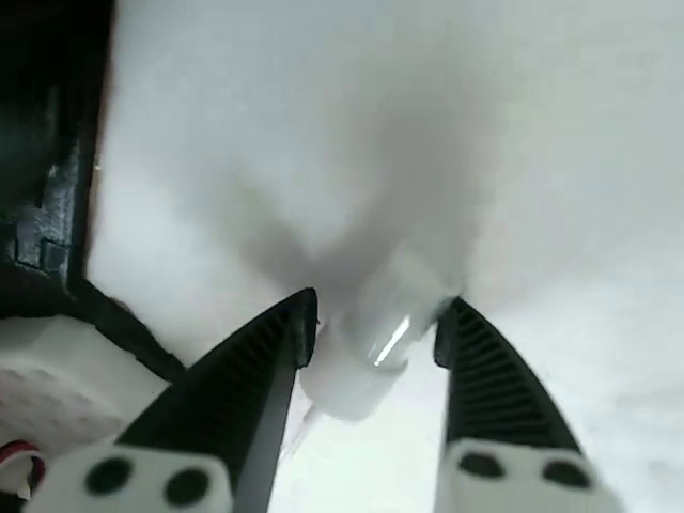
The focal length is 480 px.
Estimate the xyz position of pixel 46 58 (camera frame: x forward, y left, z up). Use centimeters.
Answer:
(8.7, 5.5, 3.6)

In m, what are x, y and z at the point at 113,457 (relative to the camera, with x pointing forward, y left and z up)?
(0.074, 0.036, -0.031)

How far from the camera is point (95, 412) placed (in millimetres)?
118

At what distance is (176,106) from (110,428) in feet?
0.267

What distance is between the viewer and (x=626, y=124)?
8.9 centimetres

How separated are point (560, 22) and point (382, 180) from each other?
4.2 centimetres

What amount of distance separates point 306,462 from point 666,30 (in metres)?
0.148

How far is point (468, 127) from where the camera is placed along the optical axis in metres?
0.092

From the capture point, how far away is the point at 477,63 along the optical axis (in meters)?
0.086

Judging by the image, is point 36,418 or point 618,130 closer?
point 618,130

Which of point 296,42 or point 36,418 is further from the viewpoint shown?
point 36,418

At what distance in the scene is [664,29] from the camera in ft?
0.258

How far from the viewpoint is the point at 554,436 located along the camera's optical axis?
0.084 meters

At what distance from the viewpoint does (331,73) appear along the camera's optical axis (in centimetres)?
9.0

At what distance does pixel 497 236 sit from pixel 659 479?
0.096 metres

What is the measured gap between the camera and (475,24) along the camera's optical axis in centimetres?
8.3

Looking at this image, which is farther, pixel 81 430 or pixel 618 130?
pixel 81 430

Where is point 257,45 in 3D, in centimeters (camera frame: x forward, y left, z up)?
(8.9, 1.7, 3.9)

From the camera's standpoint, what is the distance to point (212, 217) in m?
0.110

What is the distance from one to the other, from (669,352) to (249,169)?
0.105m

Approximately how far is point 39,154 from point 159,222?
2.7 centimetres
